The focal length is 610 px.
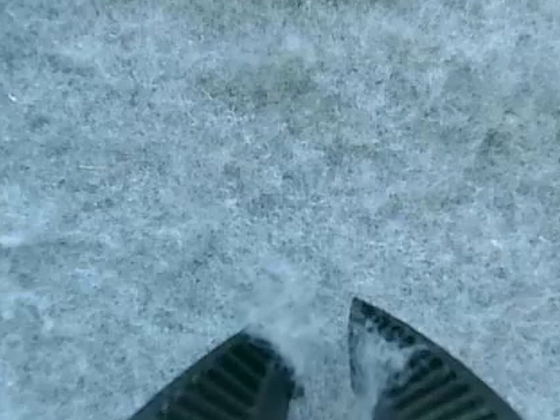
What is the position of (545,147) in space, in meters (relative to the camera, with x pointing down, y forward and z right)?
(-0.013, 0.123, 0.055)

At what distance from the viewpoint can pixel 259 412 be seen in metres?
0.103

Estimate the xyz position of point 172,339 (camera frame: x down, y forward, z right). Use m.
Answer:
(0.029, 0.137, -0.024)

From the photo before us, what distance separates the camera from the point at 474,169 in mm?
126

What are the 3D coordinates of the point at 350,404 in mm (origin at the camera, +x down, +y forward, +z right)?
(42, 128, 15)

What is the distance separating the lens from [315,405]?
130mm

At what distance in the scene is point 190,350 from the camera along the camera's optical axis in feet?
0.446

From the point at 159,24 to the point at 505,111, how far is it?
78 mm

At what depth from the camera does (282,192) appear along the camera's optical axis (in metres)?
0.134

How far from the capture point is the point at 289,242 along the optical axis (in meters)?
0.133

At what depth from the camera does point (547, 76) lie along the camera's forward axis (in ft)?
0.407

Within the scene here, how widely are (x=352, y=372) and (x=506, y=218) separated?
0.149ft

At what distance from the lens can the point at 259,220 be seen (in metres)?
0.134

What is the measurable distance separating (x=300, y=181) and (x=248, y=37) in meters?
0.034

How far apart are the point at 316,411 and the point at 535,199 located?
0.065 metres

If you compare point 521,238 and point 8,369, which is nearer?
point 521,238

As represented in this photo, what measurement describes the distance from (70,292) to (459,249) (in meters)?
0.087

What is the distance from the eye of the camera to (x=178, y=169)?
139 mm

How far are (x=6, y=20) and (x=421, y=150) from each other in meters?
0.100
